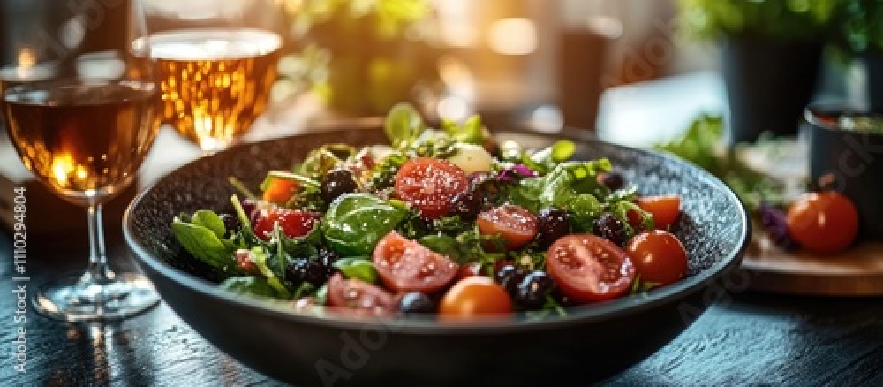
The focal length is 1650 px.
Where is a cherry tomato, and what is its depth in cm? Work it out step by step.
Location: (588, 267)
Endpoints: (548, 255), (633, 280)
Span in the image = sqrt((633 - 548)^2 + (280 - 255)^2) = 89 px
Physical span ≈ 3.9 cm
Distance from the camera = focal length * physical span / span in the image = 1650 * 3.9 / 89 = 72.3 cm
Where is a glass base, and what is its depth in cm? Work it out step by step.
Location: (96, 297)
Endpoints: (34, 301), (158, 294)
Span in the image = sqrt((158 - 34)^2 + (301 - 294)^2) = 124 px
Physical span ≈ 6.5 cm
Distance from the camera = focal length * physical span / span in the image = 1650 * 6.5 / 124 = 86.5 cm
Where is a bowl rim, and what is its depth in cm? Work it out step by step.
Location: (430, 324)
Endpoints: (138, 260), (737, 265)
Span in the image = sqrt((737 - 138)^2 + (265 - 260)^2) = 599 px
Physical span ≈ 24.0 cm
Distance from the camera = focal length * physical span / span in the image = 1650 * 24.0 / 599 = 66.1 cm
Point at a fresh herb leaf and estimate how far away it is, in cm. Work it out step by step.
Location: (359, 223)
Endpoints: (324, 234), (405, 207)
Span in the image = sqrt((405 - 324)^2 + (234 - 207)^2) = 85 px
Physical span ≈ 3.9 cm
Distance from the camera = focal length * physical span / span in the image = 1650 * 3.9 / 85 = 75.7 cm
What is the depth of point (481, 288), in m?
0.686
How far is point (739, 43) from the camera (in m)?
1.221
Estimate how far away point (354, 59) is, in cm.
121.9
